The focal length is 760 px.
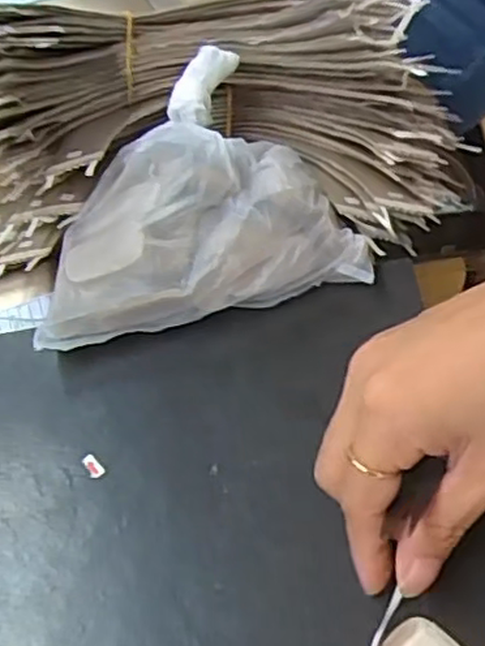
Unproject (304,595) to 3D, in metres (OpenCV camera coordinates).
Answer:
(0.024, 0.108, 0.300)

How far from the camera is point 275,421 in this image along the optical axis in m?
0.331

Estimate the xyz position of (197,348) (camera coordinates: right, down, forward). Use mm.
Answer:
(-21, 12, 355)

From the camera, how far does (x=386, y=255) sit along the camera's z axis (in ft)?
1.221

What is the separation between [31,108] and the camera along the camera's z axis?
373 mm

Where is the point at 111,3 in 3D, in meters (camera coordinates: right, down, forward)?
(-0.093, -0.226, 0.530)

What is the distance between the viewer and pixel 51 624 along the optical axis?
0.990 feet

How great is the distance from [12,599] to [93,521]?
44mm

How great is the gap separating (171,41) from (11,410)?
0.213m

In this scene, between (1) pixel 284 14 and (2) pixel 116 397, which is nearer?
(2) pixel 116 397

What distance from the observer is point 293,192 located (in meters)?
0.346

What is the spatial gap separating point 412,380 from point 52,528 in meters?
0.167

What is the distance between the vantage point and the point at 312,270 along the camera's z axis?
1.164 ft

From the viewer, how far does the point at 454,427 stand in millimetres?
252

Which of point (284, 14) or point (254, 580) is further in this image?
point (284, 14)

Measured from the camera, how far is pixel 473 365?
0.253 metres

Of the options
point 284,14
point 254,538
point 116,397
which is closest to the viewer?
point 254,538

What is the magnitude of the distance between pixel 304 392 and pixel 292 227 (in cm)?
7.6

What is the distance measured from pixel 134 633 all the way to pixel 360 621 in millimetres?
88

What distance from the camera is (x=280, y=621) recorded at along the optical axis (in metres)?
0.297

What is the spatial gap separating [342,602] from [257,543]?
4.0 cm

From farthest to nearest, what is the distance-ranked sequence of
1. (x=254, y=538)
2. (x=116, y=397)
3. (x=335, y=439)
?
(x=116, y=397)
(x=254, y=538)
(x=335, y=439)

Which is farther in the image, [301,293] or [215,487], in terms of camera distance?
[301,293]
